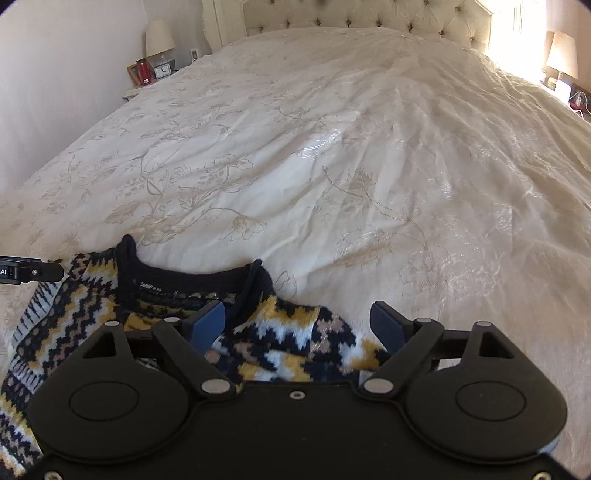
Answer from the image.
Between the surface at (131, 211) and the surface at (402, 92), the one that lies farther from the camera is the surface at (402, 92).
From where the picture was taken, the surface at (82, 329) is about 20.1 cm away.
Along the optical axis, the surface at (129, 152) lies beyond the surface at (238, 368) by 28.4 cm.
The distance from the camera to the surface at (207, 36) is 124.1 cm.
